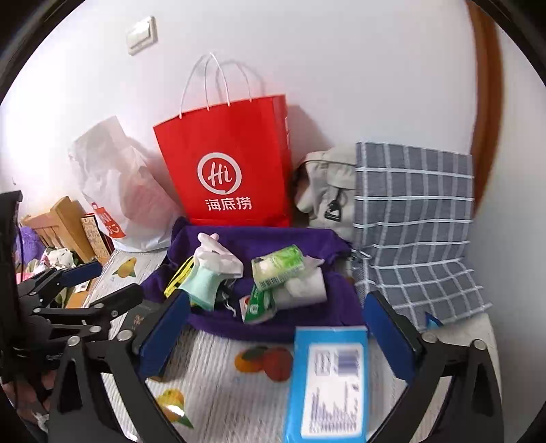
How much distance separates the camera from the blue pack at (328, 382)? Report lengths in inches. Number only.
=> 7.1
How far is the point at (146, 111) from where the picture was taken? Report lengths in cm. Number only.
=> 38.6
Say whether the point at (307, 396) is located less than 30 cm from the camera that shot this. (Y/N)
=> Y
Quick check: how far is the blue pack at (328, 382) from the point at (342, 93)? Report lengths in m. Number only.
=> 0.478
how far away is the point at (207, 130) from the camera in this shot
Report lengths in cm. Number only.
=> 30.6
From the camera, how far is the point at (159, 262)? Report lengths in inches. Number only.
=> 16.8
